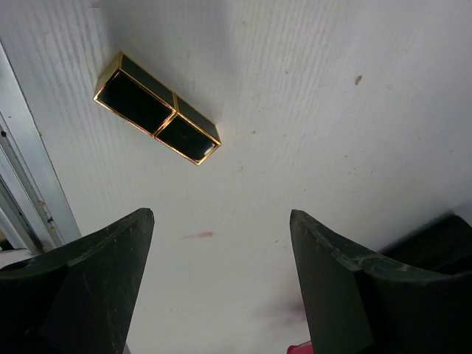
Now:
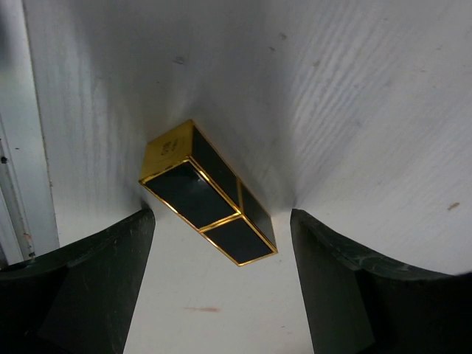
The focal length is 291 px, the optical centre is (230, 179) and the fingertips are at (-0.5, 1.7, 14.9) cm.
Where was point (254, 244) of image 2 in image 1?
[200, 139]
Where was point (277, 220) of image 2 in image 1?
[222, 126]
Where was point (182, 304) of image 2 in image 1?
[180, 233]
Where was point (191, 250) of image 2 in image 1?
[165, 172]
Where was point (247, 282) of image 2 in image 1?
[224, 197]
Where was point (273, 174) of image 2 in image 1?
[199, 83]
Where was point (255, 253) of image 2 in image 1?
[204, 148]
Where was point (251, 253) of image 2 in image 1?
[201, 149]
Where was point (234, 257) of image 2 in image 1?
[190, 157]
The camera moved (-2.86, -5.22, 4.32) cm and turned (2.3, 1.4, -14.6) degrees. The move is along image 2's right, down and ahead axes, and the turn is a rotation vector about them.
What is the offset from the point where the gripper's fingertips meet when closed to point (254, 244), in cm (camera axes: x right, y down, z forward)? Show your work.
Match in image 1: (200, 139)
Lens distortion: small
Corrected for the turn = (200, 139) rotated by (-2.3, -1.4, 14.6) degrees = (203, 143)
Disparity in y = 143 - 244 = -101 px
Pixels from centre = 143 - 179 = -36 px
Depth = (focal length × move down - pixels from centre × move ahead) / disparity = (291 × (-5.22) - (-36) × 4.32) / (-101) = (-1519.02 - (-155.52)) / (-101) = -1363.5 / (-101) = 13.5 cm
Right of the camera = (x - centre x) × depth / focal length = (254 - 230) × 13.5 / 291 = 1.1 cm
Down from the camera = (y - centre y) × depth / focal length = (244 - 179) × 13.5 / 291 = 3.0 cm
From the fingertips = (right, down, depth) - fingertips = (1.1, 3.0, 13.5) - (-0.5, 1.7, 14.9) = (1.6, 1.3, -1.4) cm
Between the fingers? yes
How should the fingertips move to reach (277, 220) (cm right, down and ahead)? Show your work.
Match in image 1: (222, 126)
Lens distortion: small
Corrected for the turn = (222, 126) rotated by (-2.3, -1.4, 14.6) degrees = (227, 137)
Disparity in y = 137 - 220 = -83 px
Pixels from centre = 137 - 179 = -42 px
Depth = (focal length × move down - pixels from centre × move ahead) / disparity = (291 × (-5.22) - (-42) × 4.32) / (-83) = (-1519.02 - (-181.44)) / (-83) = -1337.58 / (-83) = 16.1 cm
Right of the camera = (x - centre x) × depth / focal length = (277 - 230) × 16.1 / 291 = 2.6 cm
Down from the camera = (y - centre y) × depth / focal length = (220 - 179) × 16.1 / 291 = 2.3 cm
From the fingertips = (right, down, depth) - fingertips = (2.6, 2.3, 16.1) - (-0.5, 1.7, 14.9) = (3.1, 0.6, 1.2) cm
Between the fingers? maybe
